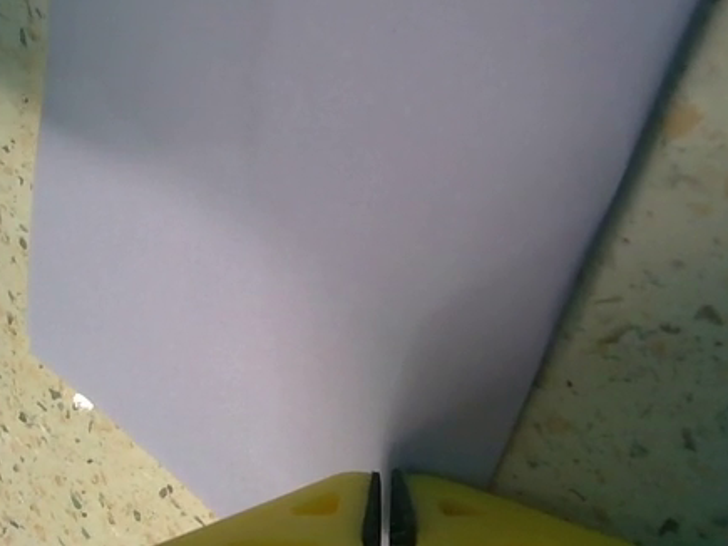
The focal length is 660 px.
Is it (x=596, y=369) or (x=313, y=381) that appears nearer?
(x=596, y=369)

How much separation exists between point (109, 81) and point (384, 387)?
6.8cm

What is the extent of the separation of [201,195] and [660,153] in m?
0.067

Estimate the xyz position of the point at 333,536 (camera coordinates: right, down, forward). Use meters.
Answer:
(-0.003, 0.028, 0.071)

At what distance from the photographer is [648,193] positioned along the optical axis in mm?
66

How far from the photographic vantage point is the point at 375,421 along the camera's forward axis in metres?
0.093

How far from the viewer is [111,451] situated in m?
0.134

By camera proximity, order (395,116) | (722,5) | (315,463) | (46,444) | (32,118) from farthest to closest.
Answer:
(46,444)
(32,118)
(315,463)
(395,116)
(722,5)

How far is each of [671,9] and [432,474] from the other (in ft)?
0.204

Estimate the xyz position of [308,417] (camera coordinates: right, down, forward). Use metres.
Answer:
(-0.008, 0.022, 0.101)

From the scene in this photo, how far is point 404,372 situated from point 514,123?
3.6cm

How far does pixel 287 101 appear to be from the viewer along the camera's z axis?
8.9 centimetres

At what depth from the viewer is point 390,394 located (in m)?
0.091

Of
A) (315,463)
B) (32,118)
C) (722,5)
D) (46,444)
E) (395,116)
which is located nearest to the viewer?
(722,5)

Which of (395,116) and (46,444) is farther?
(46,444)

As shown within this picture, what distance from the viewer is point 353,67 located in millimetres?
82

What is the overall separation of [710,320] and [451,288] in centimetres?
2.9

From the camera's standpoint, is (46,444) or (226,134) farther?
(46,444)

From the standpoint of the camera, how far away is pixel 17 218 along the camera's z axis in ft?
0.439

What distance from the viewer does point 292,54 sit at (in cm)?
8.7

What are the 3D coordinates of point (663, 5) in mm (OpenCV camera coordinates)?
(29, -26, 61)

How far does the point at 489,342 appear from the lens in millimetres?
80

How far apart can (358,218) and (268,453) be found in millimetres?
45
